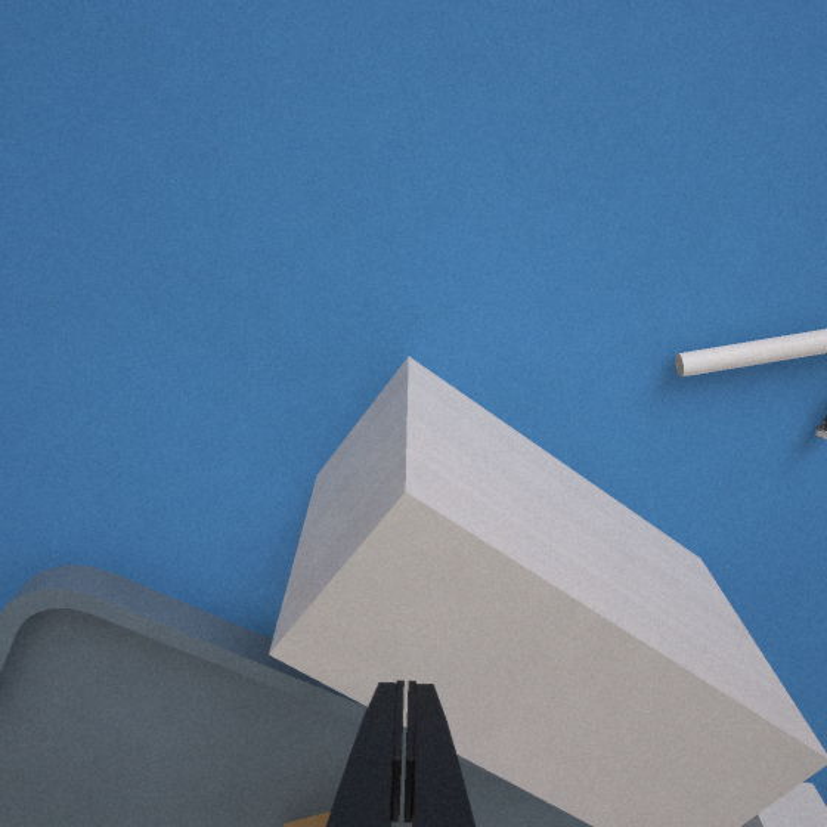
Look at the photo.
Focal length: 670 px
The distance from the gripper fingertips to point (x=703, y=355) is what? 13.0 centimeters.
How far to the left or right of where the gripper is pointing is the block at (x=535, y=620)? Close to 2.6 centimeters right.
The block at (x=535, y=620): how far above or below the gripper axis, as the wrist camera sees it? About 0.3 centimeters up.
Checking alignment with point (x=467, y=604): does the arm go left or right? I'm going with right.
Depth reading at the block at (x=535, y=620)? Close to 14.0 centimeters.
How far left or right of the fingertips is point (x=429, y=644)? Probably 0.4 centimeters right.
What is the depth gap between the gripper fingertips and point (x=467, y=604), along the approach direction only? 2.0 centimeters.
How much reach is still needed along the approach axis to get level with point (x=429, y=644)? Approx. 1.9 centimeters.
